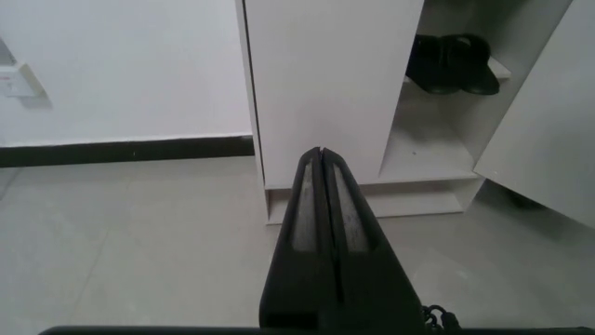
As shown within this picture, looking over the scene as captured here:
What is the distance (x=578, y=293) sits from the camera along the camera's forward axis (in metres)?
0.621

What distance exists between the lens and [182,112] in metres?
0.786

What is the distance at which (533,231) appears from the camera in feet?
2.365

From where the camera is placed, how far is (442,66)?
564 mm

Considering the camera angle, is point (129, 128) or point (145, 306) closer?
point (145, 306)

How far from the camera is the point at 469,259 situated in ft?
2.205

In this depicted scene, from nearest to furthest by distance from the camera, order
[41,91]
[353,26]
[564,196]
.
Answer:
[353,26], [564,196], [41,91]

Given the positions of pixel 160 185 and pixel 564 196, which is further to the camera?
pixel 160 185

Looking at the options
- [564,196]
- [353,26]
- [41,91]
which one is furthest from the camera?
[41,91]

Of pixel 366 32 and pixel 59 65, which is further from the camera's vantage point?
pixel 59 65

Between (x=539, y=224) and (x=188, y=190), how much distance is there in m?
0.873

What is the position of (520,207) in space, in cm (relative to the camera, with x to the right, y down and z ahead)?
(56.8, 9.8, 77.4)

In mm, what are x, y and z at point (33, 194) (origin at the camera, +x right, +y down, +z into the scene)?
(-688, 67, 800)

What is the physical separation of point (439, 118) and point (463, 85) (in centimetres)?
29.1

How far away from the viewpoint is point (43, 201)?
78.3cm

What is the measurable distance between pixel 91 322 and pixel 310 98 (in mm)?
576

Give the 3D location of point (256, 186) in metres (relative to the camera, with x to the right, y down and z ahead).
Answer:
(-0.105, 0.046, 0.806)

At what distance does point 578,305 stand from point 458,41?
0.573 m

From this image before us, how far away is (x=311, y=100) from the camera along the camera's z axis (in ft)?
1.607

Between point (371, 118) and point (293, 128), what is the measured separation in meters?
0.136

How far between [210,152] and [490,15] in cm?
72.6

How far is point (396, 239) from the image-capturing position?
0.700 metres

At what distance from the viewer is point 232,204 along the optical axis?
76.7 centimetres
